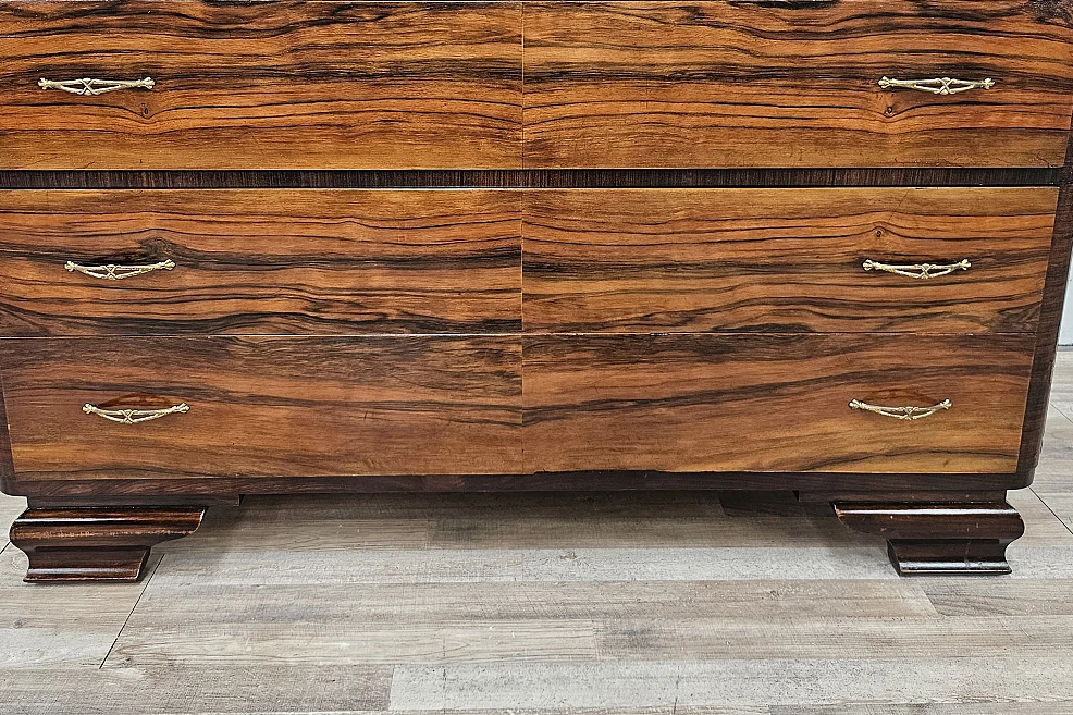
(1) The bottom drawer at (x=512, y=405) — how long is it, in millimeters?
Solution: Looks like 1120 millimeters.
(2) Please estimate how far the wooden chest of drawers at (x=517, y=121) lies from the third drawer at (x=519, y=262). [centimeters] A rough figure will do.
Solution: Straight line: 16 centimeters.
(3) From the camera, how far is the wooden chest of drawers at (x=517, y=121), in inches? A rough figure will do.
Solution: 48 inches from the camera.
